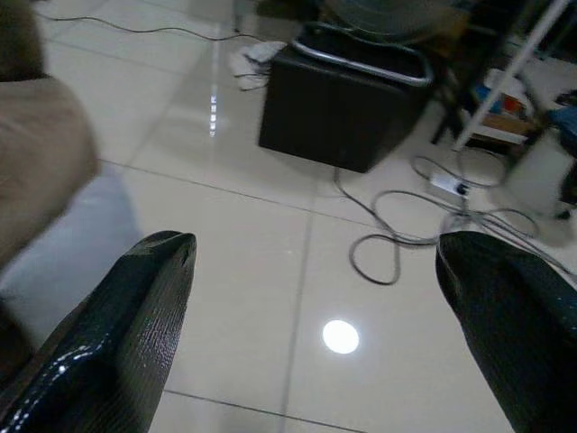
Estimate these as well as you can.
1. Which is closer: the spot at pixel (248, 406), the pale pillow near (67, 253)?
The pale pillow near (67, 253)
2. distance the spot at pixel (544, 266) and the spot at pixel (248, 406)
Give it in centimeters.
76.6 cm
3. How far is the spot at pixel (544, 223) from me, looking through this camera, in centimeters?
121.8 cm
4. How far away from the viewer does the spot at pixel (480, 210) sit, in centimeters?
120.0 cm
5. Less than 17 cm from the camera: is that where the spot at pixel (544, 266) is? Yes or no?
Yes
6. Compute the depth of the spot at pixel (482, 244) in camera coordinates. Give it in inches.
3.4 in
